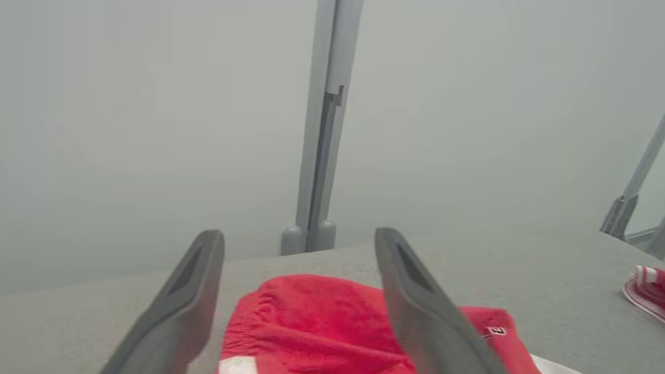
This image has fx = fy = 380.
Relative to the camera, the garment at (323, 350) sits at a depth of 0.240 m.
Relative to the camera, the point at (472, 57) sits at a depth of 0.720 m.
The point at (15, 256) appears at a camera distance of 0.509 m.
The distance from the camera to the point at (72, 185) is 0.509 m.
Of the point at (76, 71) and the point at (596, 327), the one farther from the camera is the point at (76, 71).
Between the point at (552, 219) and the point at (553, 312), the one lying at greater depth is the point at (552, 219).
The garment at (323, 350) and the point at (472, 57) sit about 0.641 m from each other.
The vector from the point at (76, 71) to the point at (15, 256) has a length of 0.285 m.
